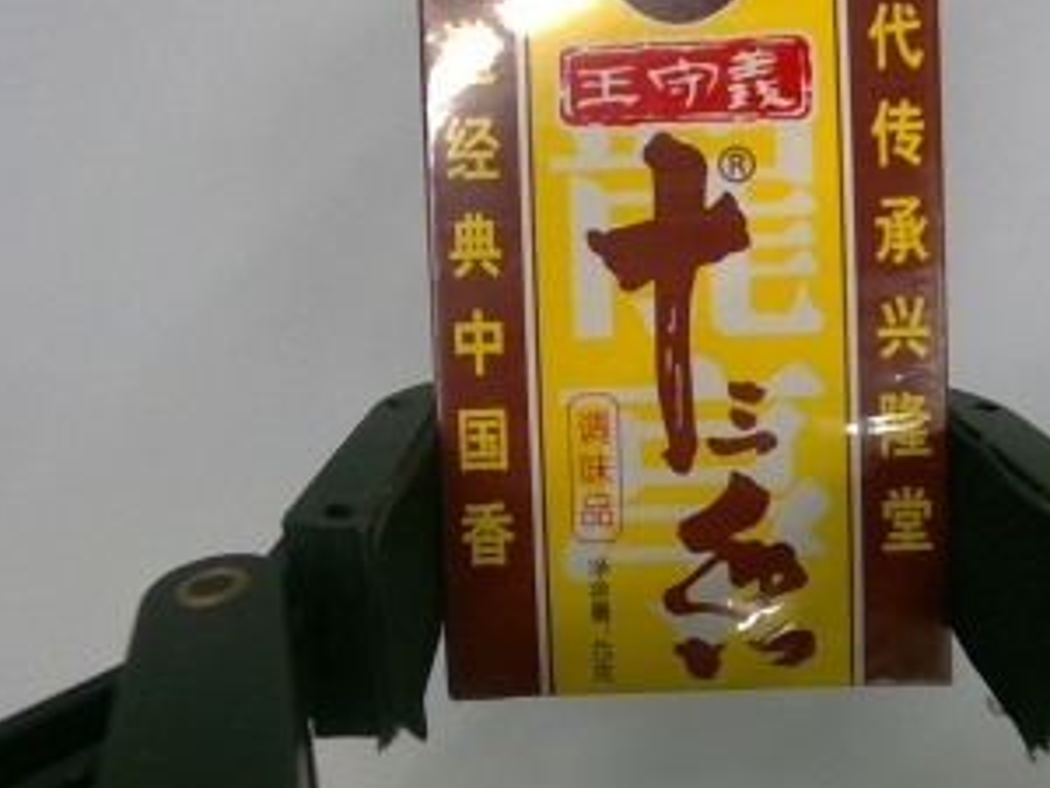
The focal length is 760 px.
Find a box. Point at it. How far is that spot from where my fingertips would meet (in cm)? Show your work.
Where the fingertips would meet: at (672, 436), depth ≈ 11.2 cm
Box: at (687, 117), depth ≈ 7.6 cm
Ahead = object depth − fingertip depth = 7.6 − 11.2 = -3.6 cm
Right of the fingertips ≈ -0.2 cm
Down from the fingertips ≈ -3.4 cm
Distance = √(ahead² + right² + down²) = √((-3.6)² + (-0.2)² + (-3.4)²) = 5.0 cm
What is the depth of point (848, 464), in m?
0.077
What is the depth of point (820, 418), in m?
0.077
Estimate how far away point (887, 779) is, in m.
0.141
